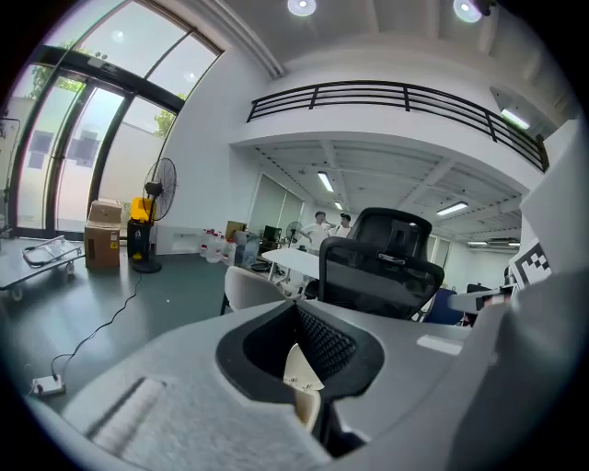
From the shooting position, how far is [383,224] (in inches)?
17.89

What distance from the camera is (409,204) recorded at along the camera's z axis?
11.332 ft

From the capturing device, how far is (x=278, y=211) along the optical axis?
500.1 cm

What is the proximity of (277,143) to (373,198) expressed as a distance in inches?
138.51

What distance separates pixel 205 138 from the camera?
2071 mm

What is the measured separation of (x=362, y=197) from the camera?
454.6 centimetres

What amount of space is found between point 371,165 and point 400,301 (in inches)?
115.04

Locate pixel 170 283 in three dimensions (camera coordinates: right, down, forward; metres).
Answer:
(-1.464, 0.599, 1.288)

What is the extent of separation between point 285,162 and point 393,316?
13.175ft

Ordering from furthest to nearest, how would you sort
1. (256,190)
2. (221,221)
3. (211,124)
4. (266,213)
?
(266,213), (256,190), (221,221), (211,124)

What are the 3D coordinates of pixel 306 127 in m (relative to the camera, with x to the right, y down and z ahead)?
(0.199, -1.565, 1.740)

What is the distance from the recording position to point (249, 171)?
332.9cm

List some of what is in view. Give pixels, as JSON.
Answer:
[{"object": "bin", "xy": [300, 373]}]

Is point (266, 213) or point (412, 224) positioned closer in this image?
point (412, 224)

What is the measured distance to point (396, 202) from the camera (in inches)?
153.36

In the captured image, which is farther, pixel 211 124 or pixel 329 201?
pixel 329 201

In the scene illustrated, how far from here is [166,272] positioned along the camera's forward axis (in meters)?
1.446

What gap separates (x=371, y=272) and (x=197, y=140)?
313.9 centimetres
